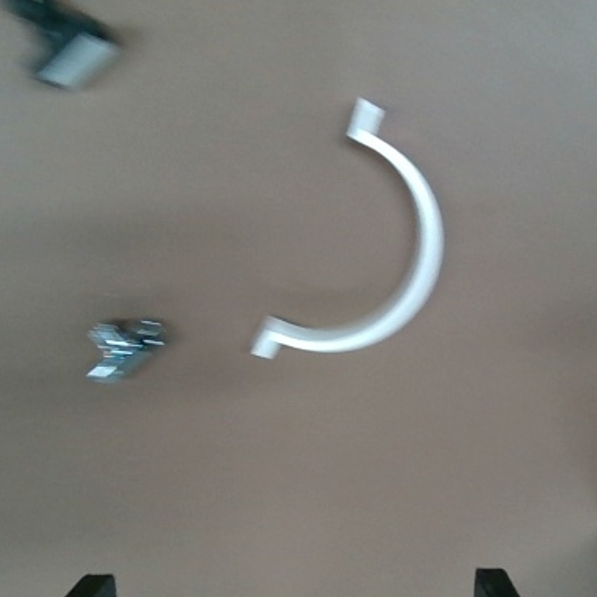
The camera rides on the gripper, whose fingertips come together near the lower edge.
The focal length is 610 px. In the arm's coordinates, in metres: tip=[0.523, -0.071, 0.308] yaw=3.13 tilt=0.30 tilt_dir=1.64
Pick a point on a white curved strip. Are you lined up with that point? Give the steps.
White curved strip: at (372, 329)
Where the gripper would land: (310, 280)
Offset right in the image ≈ 0.044 m
Offset up in the image ≈ -0.035 m
Image right, in the arm's axes = (cos(yaw), sin(yaw)) = (cos(3.13), sin(3.13)) = (-1.000, 0.012)
Image up, in the arm's axes = (-sin(yaw), cos(yaw)) = (-0.012, -1.000)
Move = offset right × image right + offset up × image up = 0.044 × (-1.000, 0.012) + (-0.035) × (-0.012, -1.000) = (-0.044, 0.036) m
New position = tip + move = (0.523, -0.071) + (-0.044, 0.036) = (0.479, -0.035) m
Distance to move = √((-0.044)² + 0.036²) = 0.057 m
Lined up (within 0.02 m)? 0.057 ≥ 0.02, so no
